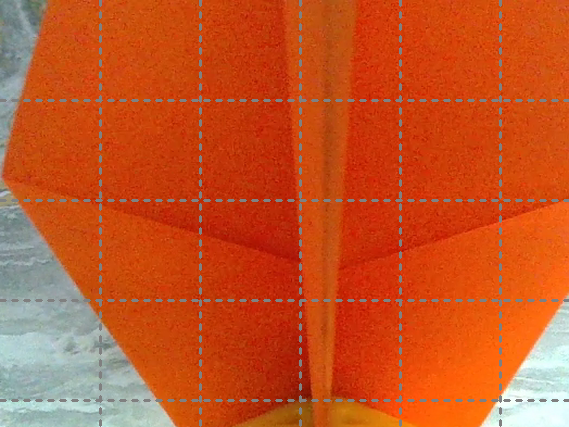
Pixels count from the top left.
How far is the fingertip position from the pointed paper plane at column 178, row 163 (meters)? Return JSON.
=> {"result_m": 0.061}
